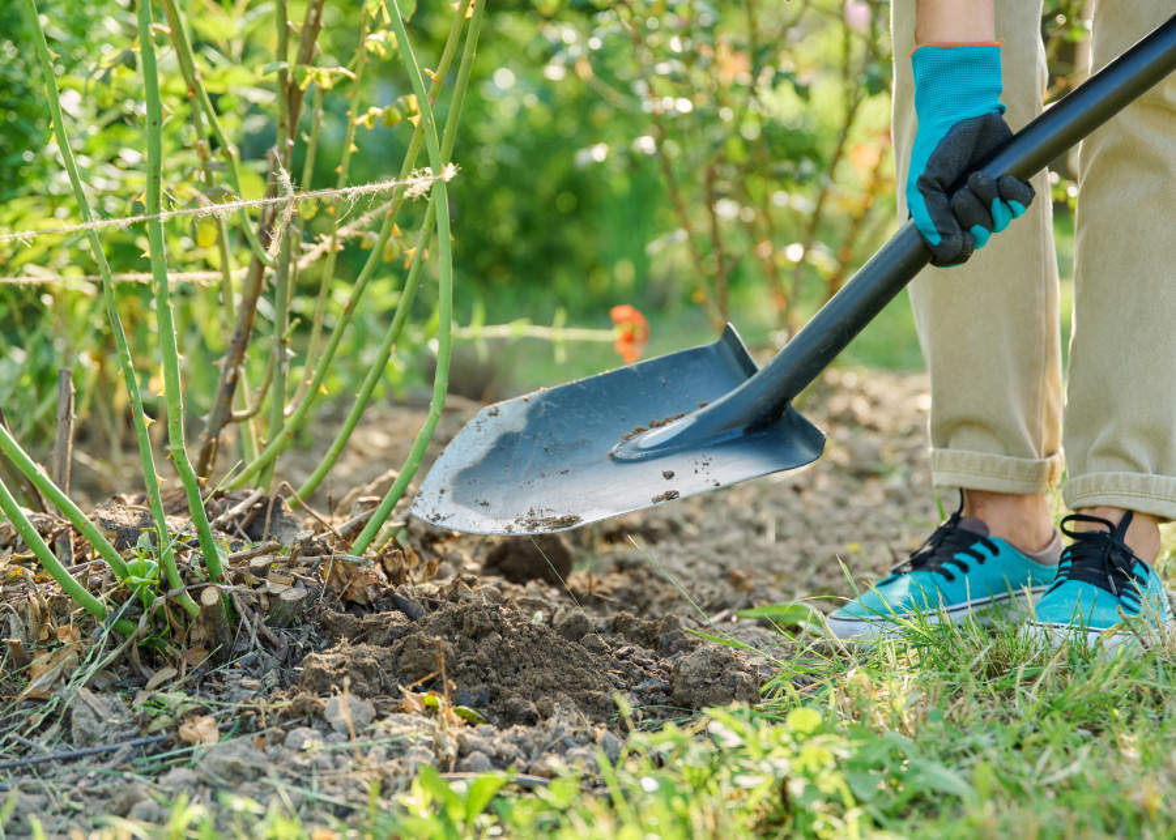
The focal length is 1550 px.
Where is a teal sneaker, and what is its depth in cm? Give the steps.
Location: (949, 584)
Opposite edges: (826, 621), (1059, 550)
Apparent size = sqrt((1059 - 826)**2 + (621 - 550)**2) = 244 px
Real size ~ 23.9 cm
Distance from the camera = focal length * real size / apparent size = 1550 * 23.9 / 244 = 151.8 cm
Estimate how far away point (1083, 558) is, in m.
1.446
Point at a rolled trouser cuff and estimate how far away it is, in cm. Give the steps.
Location: (995, 472)
Opposite edges: (932, 468), (1060, 476)
Apparent size = sqrt((1060 - 932)**2 + (476 - 468)**2) = 128 px
Real size ~ 12.9 cm
Distance from the camera = focal length * real size / apparent size = 1550 * 12.9 / 128 = 156.2 cm
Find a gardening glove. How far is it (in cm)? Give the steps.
Location: (959, 152)
Opposite edges: (957, 45), (962, 261)
Apparent size = sqrt((962 - 957)**2 + (261 - 45)**2) = 216 px
Real size ~ 19.6 cm
Distance from the camera = focal length * real size / apparent size = 1550 * 19.6 / 216 = 140.6 cm
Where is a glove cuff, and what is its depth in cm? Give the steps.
Location: (957, 82)
Opposite edges: (915, 92), (1000, 71)
Apparent size = sqrt((1000 - 915)**2 + (92 - 71)**2) = 88 px
Real size ~ 7.9 cm
Distance from the camera = focal length * real size / apparent size = 1550 * 7.9 / 88 = 139.1 cm
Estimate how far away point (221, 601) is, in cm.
129.4
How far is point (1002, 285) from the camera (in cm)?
153.2
